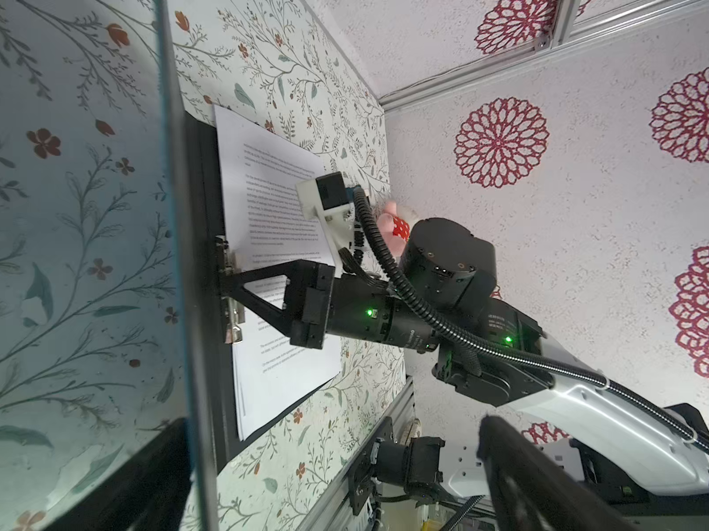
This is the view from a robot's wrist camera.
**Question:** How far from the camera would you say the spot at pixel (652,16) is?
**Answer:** approximately 0.63 meters

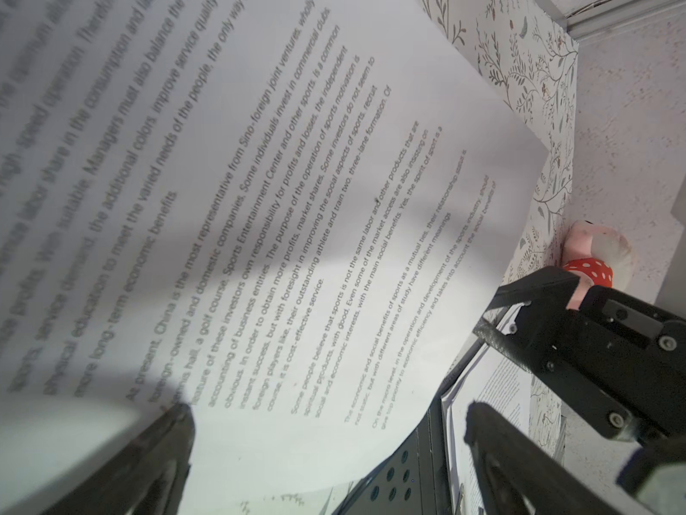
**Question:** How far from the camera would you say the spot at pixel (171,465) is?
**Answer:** approximately 0.08 meters

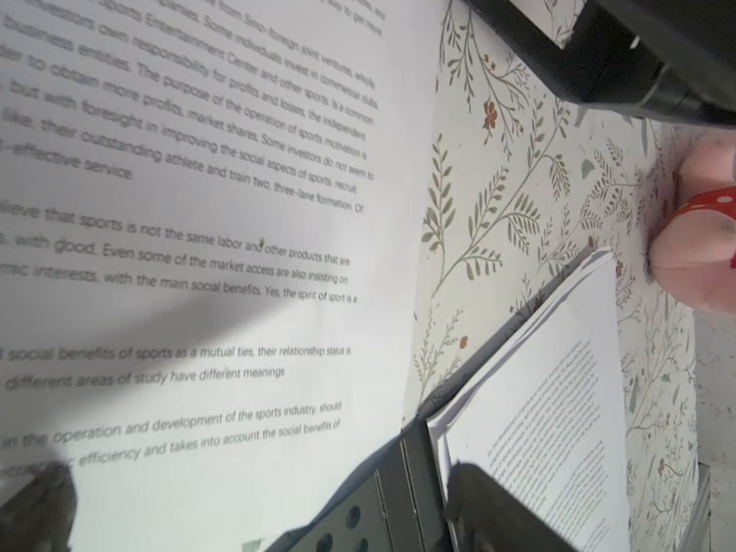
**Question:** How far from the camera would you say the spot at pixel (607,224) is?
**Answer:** approximately 0.34 meters

